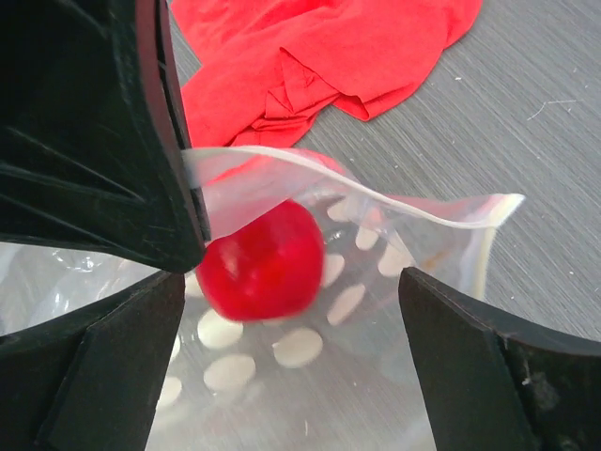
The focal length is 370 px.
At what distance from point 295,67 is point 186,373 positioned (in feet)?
0.98

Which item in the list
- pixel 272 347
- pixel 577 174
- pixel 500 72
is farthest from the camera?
pixel 500 72

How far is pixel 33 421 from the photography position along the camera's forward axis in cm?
6.6

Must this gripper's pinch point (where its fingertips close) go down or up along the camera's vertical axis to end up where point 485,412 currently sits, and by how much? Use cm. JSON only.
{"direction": "down", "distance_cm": 2.3}

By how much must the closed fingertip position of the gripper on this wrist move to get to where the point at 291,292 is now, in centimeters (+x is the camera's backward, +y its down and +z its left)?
(-6.4, 1.8, 0.0)

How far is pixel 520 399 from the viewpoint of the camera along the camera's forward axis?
0.07 meters

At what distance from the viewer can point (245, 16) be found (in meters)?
0.40

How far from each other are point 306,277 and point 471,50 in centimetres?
33.3

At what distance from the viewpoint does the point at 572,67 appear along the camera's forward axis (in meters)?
0.38

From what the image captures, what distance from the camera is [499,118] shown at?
364 millimetres

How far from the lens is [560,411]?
0.198 ft

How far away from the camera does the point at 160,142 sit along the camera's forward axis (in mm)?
82

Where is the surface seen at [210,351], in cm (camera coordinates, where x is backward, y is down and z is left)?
(-30.7, 10.2, 7.1)

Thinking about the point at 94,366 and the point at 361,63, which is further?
the point at 361,63

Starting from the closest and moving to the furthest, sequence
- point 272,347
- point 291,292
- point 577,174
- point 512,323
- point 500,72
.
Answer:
point 512,323
point 291,292
point 272,347
point 577,174
point 500,72

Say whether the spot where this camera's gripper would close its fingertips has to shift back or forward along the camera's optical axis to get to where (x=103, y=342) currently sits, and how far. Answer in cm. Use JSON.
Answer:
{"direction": "back", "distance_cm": 6.2}

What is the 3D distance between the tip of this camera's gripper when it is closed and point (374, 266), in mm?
188

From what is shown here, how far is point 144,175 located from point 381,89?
0.32m

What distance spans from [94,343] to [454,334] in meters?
0.09

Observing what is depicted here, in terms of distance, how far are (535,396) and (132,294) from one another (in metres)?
0.10

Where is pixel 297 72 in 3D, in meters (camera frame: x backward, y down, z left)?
(-0.360, -0.154, -0.002)

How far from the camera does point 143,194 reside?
96 mm

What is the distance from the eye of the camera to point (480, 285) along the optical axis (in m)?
0.31

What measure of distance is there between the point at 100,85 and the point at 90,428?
0.07 meters

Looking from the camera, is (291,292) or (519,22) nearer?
(291,292)

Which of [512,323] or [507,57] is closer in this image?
[512,323]

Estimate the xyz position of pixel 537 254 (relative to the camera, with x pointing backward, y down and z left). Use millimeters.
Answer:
(-321, 21, -213)
